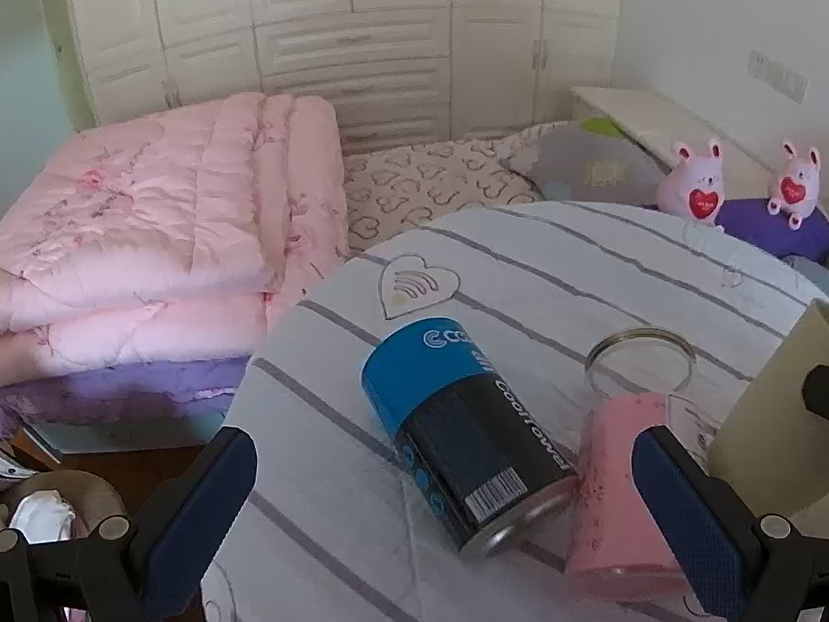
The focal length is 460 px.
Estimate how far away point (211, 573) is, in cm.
18.4
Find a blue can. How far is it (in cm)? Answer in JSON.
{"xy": [481, 460], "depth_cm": 18.1}
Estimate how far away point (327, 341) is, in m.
0.301
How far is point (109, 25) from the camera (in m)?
1.212
